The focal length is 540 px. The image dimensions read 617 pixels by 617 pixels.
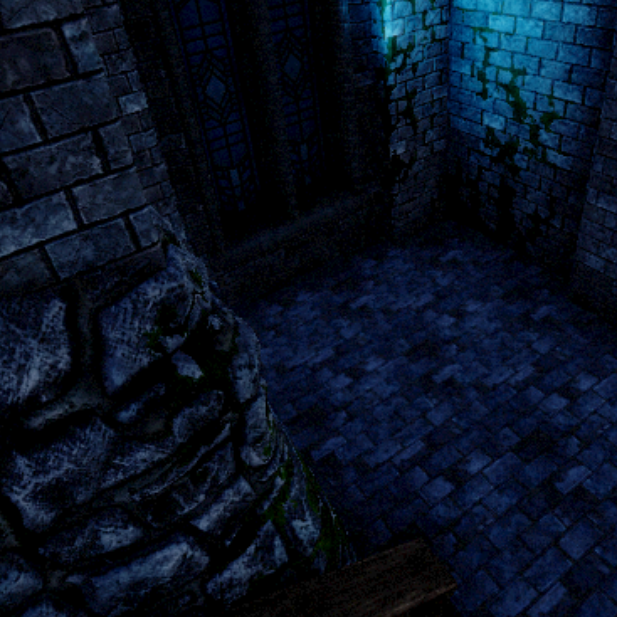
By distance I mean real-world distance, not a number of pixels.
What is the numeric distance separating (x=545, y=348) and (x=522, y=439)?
4.05 ft

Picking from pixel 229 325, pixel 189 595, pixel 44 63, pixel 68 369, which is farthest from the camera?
pixel 189 595

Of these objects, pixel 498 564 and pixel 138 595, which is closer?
pixel 138 595

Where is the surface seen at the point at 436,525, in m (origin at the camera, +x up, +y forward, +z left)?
(-1.72, 4.62, -1.04)

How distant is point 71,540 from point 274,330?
4227 mm

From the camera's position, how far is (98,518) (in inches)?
99.8

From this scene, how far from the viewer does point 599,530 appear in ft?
14.5

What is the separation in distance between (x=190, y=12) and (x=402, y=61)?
8.19 ft

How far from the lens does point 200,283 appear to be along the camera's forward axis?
2.66 meters

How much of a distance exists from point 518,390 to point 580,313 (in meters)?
1.44

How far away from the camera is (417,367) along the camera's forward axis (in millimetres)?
5889

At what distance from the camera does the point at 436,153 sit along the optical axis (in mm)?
7163

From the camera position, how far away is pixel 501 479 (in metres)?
4.83

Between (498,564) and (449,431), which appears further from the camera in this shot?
(449,431)

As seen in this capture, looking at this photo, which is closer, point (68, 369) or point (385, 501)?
point (68, 369)

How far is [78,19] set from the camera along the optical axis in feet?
5.61

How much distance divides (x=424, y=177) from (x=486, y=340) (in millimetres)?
2516

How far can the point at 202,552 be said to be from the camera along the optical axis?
292 centimetres

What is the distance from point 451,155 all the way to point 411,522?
4.89 m

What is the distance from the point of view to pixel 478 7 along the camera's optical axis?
583 centimetres

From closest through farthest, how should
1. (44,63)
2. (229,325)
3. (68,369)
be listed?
(44,63)
(68,369)
(229,325)

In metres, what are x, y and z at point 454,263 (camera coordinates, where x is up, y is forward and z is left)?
(0.65, 7.16, -1.96)

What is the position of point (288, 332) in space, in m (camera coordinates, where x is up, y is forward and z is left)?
(-0.24, 6.55, 0.24)
